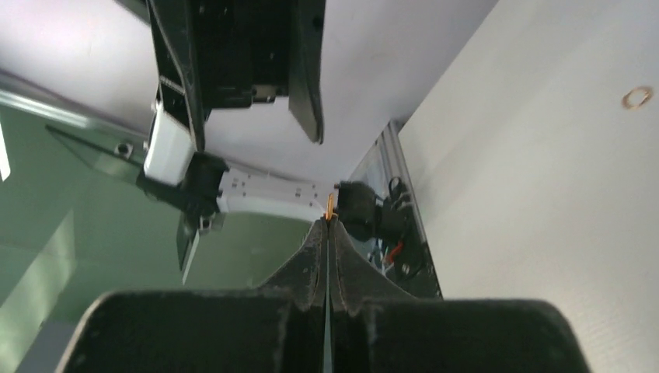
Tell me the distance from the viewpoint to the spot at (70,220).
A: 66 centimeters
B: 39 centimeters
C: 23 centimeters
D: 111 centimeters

D

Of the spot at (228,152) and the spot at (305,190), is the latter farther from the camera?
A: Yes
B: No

B

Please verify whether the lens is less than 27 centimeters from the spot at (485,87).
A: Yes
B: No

B

